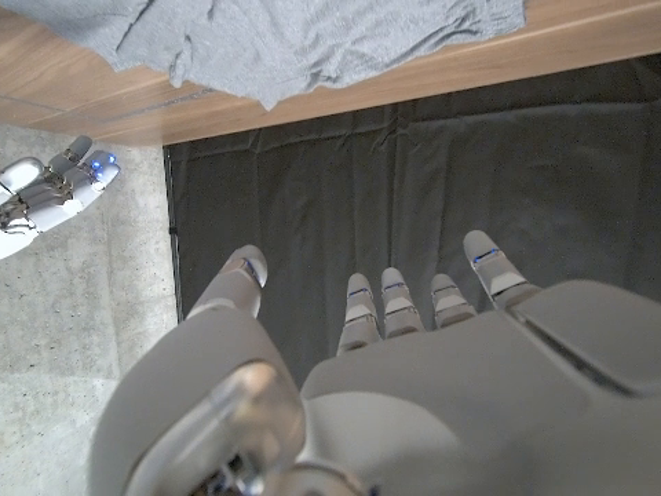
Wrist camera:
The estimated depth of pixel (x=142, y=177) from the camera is forty-three inches.
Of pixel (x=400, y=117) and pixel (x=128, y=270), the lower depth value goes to pixel (x=400, y=117).
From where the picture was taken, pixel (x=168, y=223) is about forty-seven inches away.
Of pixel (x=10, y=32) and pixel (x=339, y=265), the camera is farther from pixel (x=339, y=265).
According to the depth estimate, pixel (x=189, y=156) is forty inches from the camera.
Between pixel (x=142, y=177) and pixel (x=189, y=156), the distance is ten inches.
